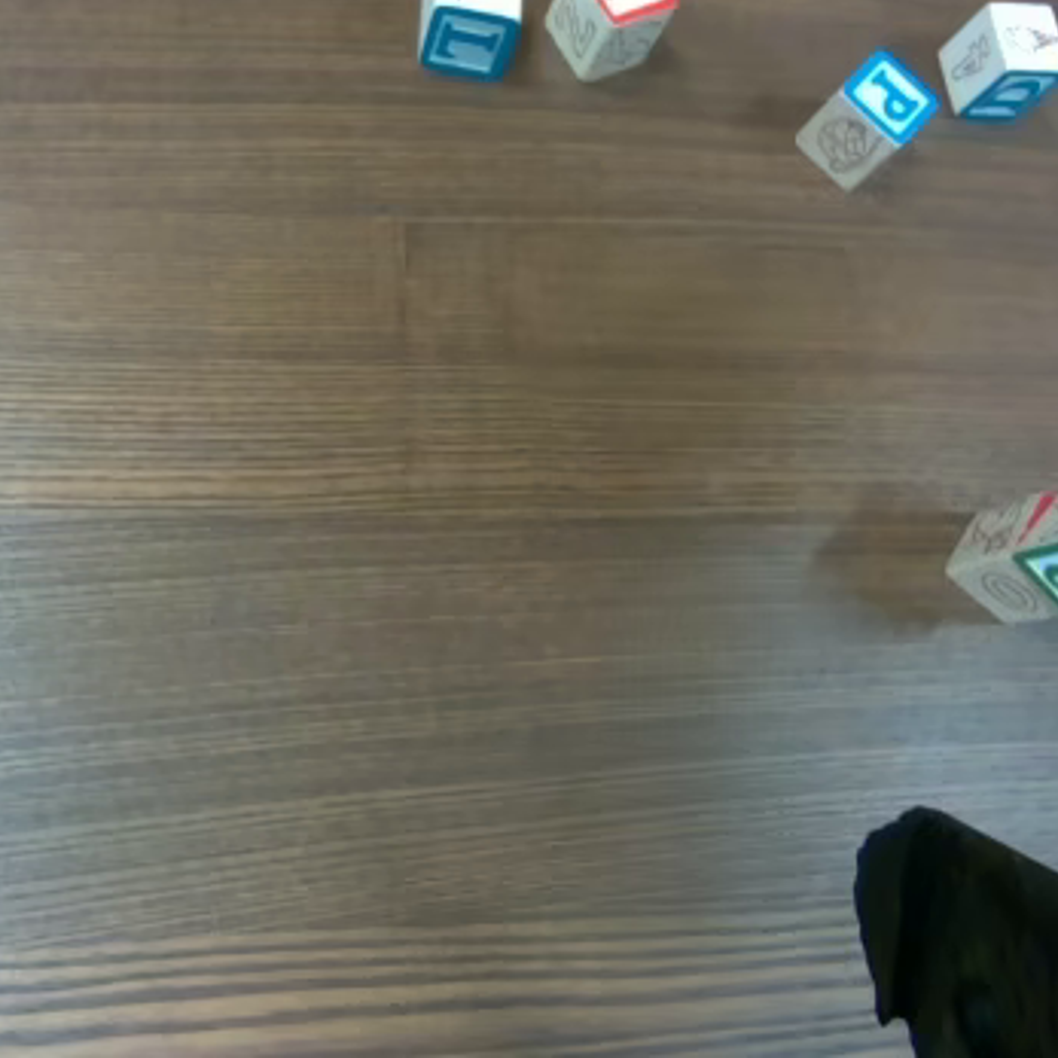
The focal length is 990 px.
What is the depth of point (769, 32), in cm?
38.8
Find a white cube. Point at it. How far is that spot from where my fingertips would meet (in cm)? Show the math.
Where the fingertips would meet: pixel (397, 862), depth ≈ 9.5 cm
White cube: pixel (611, 10), depth ≈ 33.8 cm
Ahead = object depth − fingertip depth = 33.8 − 9.5 = 24.3 cm
Right of the fingertips ≈ 7.1 cm
Down from the fingertips ≈ -20.6 cm
Straight-line distance = √(ahead² + right² + down²) = √(24.3² + 7.1² + (-20.6)²) = 32.6 cm
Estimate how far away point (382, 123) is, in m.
0.344
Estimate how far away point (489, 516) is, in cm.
31.3
